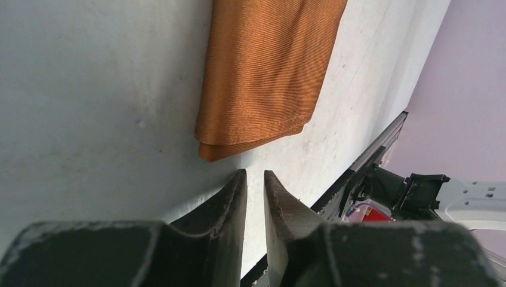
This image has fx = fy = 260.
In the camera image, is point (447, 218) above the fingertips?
no
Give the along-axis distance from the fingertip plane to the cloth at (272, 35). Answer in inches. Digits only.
0.4
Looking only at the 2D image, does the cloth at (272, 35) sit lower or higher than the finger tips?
higher
